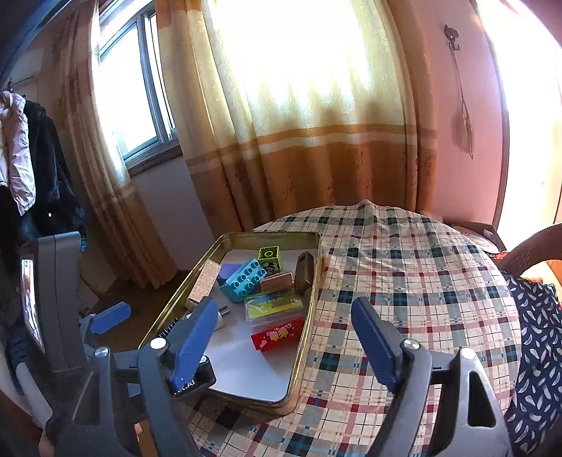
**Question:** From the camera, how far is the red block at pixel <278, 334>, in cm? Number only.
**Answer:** 22.3

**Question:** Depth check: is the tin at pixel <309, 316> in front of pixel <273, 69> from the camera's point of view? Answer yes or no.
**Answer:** yes

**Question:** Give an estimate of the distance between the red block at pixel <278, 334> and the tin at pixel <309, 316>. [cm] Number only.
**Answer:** 4.0

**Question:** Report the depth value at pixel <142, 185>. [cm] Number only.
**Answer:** 104.9

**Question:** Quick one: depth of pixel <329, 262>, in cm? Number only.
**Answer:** 36.2

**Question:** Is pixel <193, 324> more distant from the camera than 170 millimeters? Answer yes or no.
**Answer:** no

